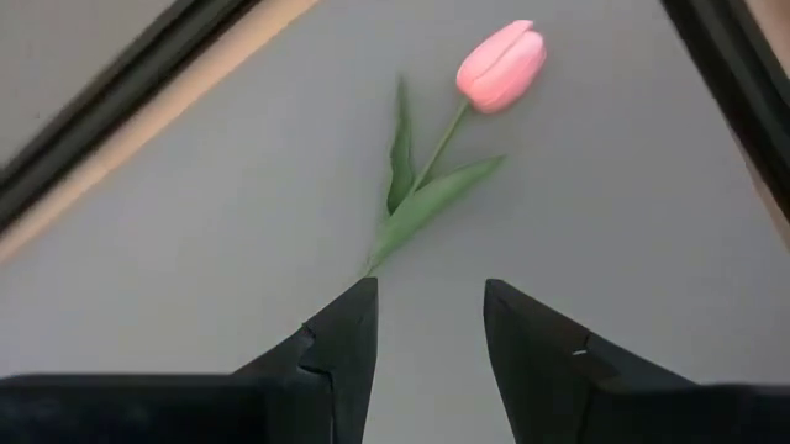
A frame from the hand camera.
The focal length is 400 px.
(1) Distance of the pink tulip located at [501, 64] from the gripper fingertips?
Solution: 13.4 cm
